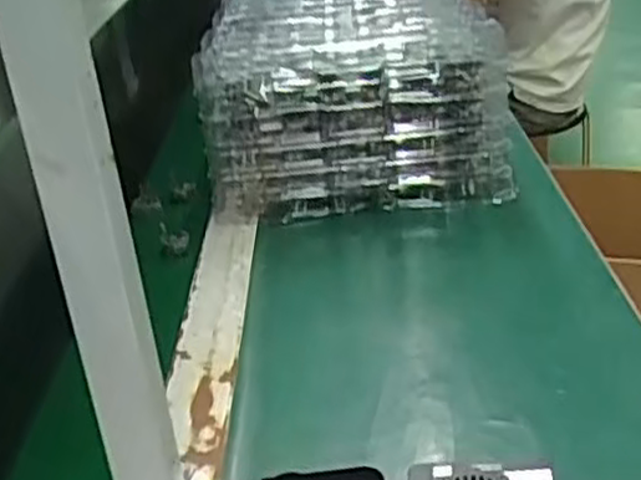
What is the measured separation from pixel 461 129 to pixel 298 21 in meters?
0.209

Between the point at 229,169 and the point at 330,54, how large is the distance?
0.465 feet

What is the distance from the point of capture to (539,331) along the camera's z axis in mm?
647

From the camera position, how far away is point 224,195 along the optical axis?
2.778 feet

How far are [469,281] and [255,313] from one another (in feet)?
0.613

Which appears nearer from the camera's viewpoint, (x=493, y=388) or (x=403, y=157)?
(x=493, y=388)

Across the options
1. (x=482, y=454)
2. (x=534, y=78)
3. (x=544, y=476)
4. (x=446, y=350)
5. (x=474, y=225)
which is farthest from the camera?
(x=534, y=78)

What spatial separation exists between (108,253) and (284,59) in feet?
1.417

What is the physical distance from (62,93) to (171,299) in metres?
0.476

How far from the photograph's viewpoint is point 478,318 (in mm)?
676

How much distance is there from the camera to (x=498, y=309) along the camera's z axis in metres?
0.693

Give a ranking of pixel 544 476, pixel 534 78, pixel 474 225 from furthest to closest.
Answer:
pixel 534 78, pixel 474 225, pixel 544 476

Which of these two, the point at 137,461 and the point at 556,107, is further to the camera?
the point at 556,107

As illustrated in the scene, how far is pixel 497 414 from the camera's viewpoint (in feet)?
1.840

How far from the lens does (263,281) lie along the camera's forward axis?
75.2cm

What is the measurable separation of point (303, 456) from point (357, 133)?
1.139 feet

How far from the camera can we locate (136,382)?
18.51 inches

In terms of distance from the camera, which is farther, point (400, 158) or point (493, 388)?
point (400, 158)

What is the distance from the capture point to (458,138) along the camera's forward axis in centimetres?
83.7

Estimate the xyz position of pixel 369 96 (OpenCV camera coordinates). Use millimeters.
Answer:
(43, -128, 808)

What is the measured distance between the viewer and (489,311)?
0.691 metres

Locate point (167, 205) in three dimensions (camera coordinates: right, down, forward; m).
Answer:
(-0.155, -0.035, 0.932)

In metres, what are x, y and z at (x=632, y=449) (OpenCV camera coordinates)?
(0.185, 0.124, 0.528)
